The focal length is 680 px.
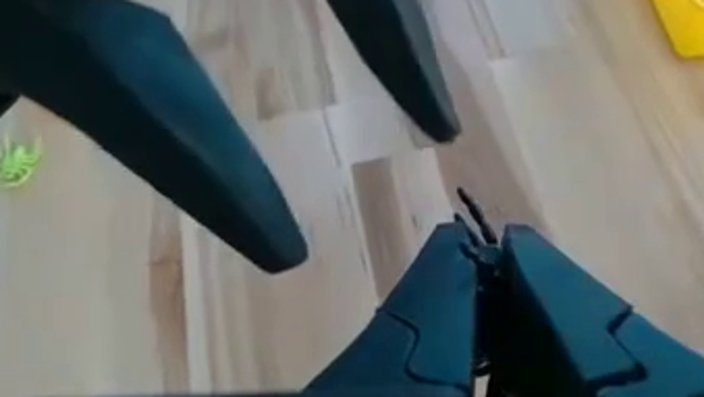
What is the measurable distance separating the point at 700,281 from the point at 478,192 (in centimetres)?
11.2

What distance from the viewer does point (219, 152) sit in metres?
0.120

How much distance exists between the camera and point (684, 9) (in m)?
0.330

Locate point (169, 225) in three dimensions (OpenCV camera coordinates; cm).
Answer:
(-8.9, 1.2, 35.1)

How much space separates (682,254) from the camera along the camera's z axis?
0.307m

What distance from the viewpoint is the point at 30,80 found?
115mm

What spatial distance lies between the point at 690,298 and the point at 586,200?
66mm

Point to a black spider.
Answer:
[466,206]

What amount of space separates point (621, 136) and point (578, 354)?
305 millimetres

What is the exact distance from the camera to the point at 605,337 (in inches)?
2.66

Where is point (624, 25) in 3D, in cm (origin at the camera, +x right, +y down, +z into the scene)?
(16.0, -10.1, 37.6)

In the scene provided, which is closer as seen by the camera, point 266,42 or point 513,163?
point 513,163

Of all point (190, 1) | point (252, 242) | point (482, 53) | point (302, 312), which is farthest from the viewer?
point (190, 1)

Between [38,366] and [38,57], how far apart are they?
0.248 metres

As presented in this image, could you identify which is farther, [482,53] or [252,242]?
[482,53]

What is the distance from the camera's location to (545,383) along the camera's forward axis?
7.4cm

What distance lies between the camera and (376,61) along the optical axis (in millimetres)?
104

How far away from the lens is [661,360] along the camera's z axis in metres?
0.063
